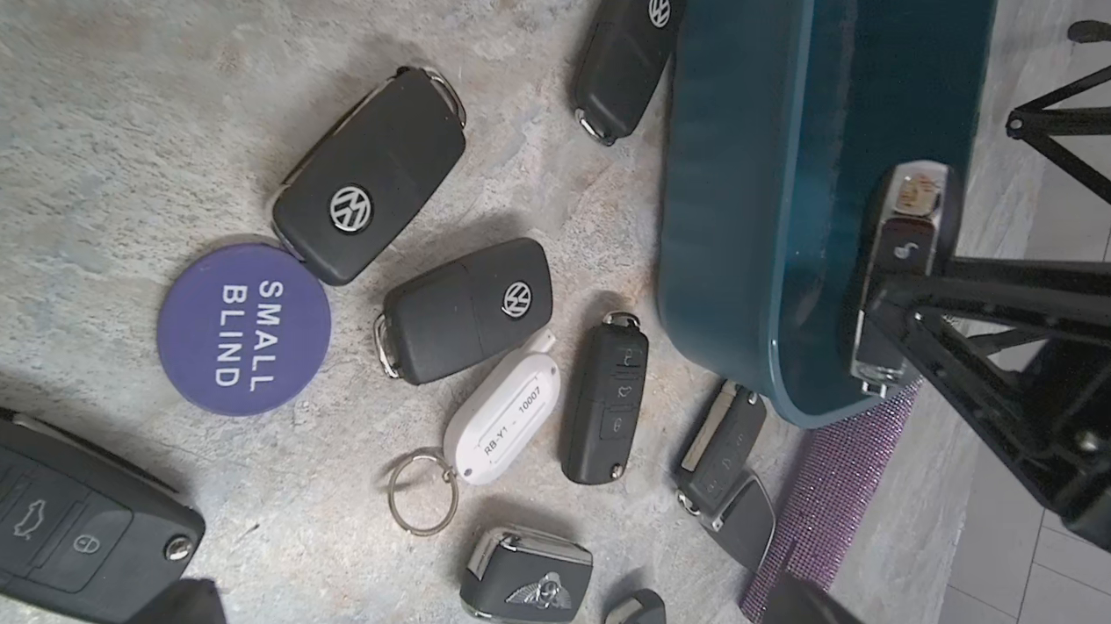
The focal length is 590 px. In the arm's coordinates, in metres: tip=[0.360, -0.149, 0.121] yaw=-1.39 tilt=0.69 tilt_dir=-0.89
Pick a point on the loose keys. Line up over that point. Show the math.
Loose keys: pixel (367, 180)
Where the gripper would land: (294, 396)
Gap right in the picture ~ 0.019 m
Gap up in the picture ~ 0.061 m
Picture right, in the arm's axes = (cos(yaw), sin(yaw)) = (cos(-1.39), sin(-1.39)) = (0.180, -0.984)
Picture up, in the arm's axes = (-sin(yaw), cos(yaw)) = (0.984, 0.180)
Move = gap right * picture right + gap up * picture up = 0.019 * (0.180, -0.984) + 0.061 * (0.984, 0.180) = (0.063, -0.008) m
New position = tip + move = (0.360, -0.149) + (0.063, -0.008) = (0.423, -0.157) m
Distance to move = sqrt(0.063**2 + (-0.008)**2) = 0.064 m
Lined up before the move (within 0.02 m)? 0.064 >= 0.02, so no
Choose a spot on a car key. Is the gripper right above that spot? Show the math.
Car key: pixel (901, 261)
Where the gripper would land: (294, 396)
Gap right in the picture ~ 0.218 m
Gap up in the picture ~ 0.027 m
Picture right, in the arm's axes = (cos(yaw), sin(yaw)) = (cos(-1.39), sin(-1.39)) = (0.180, -0.984)
Picture up, in the arm's axes = (-sin(yaw), cos(yaw)) = (0.984, 0.180)
Move = gap right * picture right + gap up * picture up = 0.218 * (0.180, -0.984) + 0.027 * (0.984, 0.180) = (0.066, -0.210) m
New position = tip + move = (0.360, -0.149) + (0.066, -0.210) = (0.426, -0.359) m
Distance to move = sqrt(0.066**2 + (-0.210)**2) = 0.220 m
Lined up (within 0.02 m)? 0.220 >= 0.02, so no
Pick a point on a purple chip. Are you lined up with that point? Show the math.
Purple chip: pixel (242, 324)
Where the gripper would land: (294, 396)
Gap right in the picture ~ -0.014 m
Gap up in the picture ~ 0.023 m
Picture right, in the arm's axes = (cos(yaw), sin(yaw)) = (cos(-1.39), sin(-1.39)) = (0.180, -0.984)
Picture up, in the arm's axes = (-sin(yaw), cos(yaw)) = (0.984, 0.180)
Move = gap right * picture right + gap up * picture up = -0.014 * (0.180, -0.984) + 0.023 * (0.984, 0.180) = (0.020, 0.018) m
New position = tip + move = (0.360, -0.149) + (0.020, 0.018) = (0.380, -0.131) m
Distance to move = sqrt(0.020**2 + 0.018**2) = 0.027 m
Lined up (within 0.02 m)? 0.027 >= 0.02, so no
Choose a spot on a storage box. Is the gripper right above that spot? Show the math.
Storage box: pixel (733, 96)
Where the gripper would land: (294, 396)
Gap right in the picture ~ 0.156 m
Gap up in the picture ~ 0.088 m
Picture right, in the arm's axes = (cos(yaw), sin(yaw)) = (cos(-1.39), sin(-1.39)) = (0.180, -0.984)
Picture up, in the arm's axes = (-sin(yaw), cos(yaw)) = (0.984, 0.180)
Move = gap right * picture right + gap up * picture up = 0.156 * (0.180, -0.984) + 0.088 * (0.984, 0.180) = (0.115, -0.138) m
New position = tip + move = (0.360, -0.149) + (0.115, -0.138) = (0.475, -0.287) m
Distance to move = sqrt(0.115**2 + (-0.138)**2) = 0.180 m
Lined up (within 0.02 m)? 0.180 >= 0.02, so no
